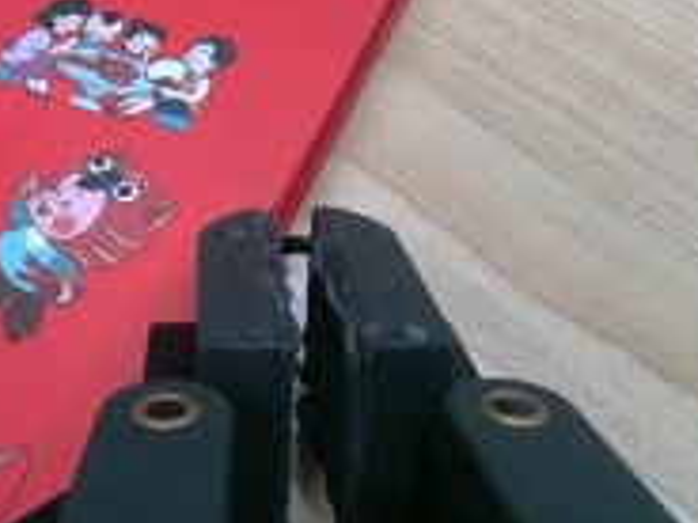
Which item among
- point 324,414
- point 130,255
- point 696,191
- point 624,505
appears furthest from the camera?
point 696,191

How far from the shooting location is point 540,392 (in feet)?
0.236

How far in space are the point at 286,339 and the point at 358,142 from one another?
0.210ft

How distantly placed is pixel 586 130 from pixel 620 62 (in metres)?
0.016

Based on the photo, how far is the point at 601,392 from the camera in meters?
0.111

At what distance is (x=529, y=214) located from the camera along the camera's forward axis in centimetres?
12.4

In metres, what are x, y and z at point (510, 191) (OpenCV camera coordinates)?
(0.023, -0.010, 0.126)

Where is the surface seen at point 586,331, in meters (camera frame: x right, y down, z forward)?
(0.031, 0.009, 0.115)

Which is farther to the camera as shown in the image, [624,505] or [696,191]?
[696,191]

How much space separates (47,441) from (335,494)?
0.037 m

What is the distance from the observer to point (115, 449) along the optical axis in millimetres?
61

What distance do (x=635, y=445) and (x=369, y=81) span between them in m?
0.067

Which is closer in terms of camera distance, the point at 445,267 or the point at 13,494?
the point at 13,494

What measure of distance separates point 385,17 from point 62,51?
0.052 m

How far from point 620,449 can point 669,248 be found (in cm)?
3.1

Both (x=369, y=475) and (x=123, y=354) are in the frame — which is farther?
(x=123, y=354)

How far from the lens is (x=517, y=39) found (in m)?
0.142

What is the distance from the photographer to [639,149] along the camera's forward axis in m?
0.131

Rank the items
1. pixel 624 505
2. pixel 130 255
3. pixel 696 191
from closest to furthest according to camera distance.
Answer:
pixel 624 505
pixel 130 255
pixel 696 191

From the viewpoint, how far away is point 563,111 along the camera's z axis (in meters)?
0.134

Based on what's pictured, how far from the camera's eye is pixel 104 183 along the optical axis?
11.2 cm

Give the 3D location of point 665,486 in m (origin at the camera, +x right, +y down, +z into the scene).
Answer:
(0.037, 0.027, 0.106)

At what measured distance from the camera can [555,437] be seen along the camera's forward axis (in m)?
0.066
